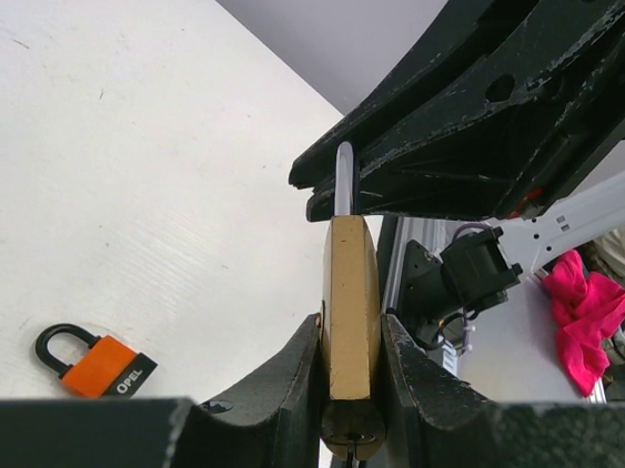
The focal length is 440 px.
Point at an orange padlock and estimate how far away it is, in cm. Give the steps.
Pixel: (112, 370)
Edge pixels: (38, 337), (138, 387)
Size in pixels = sqrt((138 - 38)**2 + (387 - 337)**2) = 112 px
Actual size ~ 7.2 cm
Depth = focal length * actual size / size in pixels = 440 * 7.2 / 112 = 28.3 cm
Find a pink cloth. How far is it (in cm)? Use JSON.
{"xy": [591, 307], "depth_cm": 85.5}
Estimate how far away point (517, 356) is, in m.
0.719
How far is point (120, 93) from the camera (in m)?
0.423
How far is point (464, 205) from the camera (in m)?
0.185
